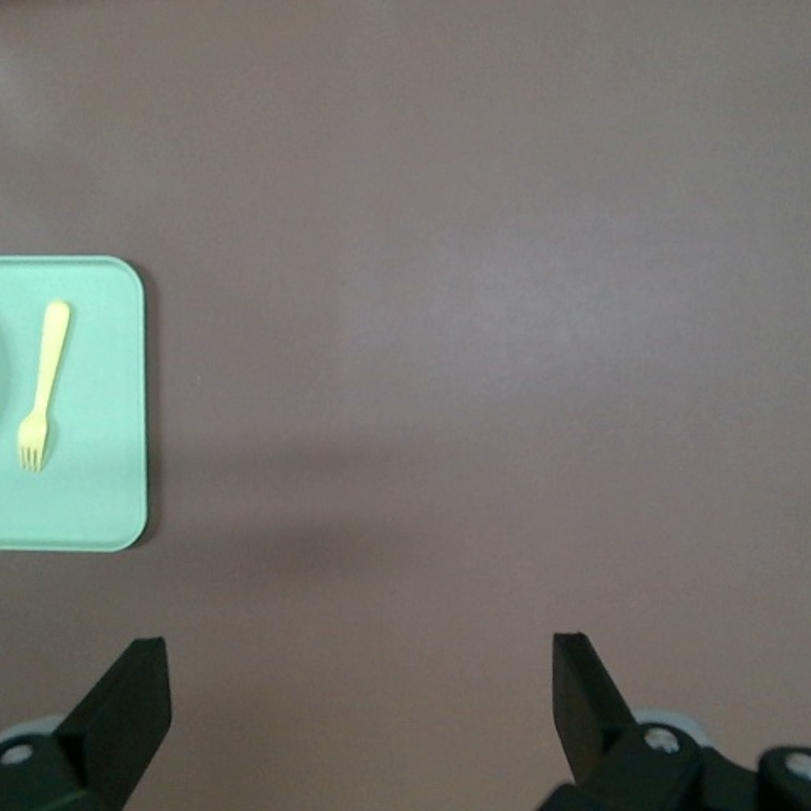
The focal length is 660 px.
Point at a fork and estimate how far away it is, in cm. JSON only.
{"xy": [56, 316], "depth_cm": 58.3}
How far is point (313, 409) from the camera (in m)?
0.587
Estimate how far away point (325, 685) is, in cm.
60.1
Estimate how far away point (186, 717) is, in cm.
60.6
